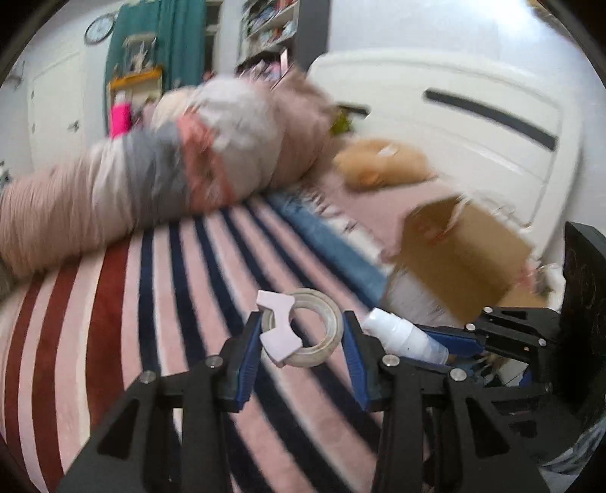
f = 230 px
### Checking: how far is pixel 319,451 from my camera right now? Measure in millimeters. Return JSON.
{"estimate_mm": 183}

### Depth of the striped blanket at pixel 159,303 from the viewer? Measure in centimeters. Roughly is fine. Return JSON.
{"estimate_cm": 33}

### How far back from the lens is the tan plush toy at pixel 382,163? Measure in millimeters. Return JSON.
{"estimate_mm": 537}

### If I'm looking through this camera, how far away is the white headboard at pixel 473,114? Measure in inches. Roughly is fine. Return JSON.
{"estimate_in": 20}

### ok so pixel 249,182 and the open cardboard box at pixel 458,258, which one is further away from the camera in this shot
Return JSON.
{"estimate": "pixel 249,182"}

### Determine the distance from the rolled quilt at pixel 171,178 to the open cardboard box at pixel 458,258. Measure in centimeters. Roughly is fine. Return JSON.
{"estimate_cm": 56}

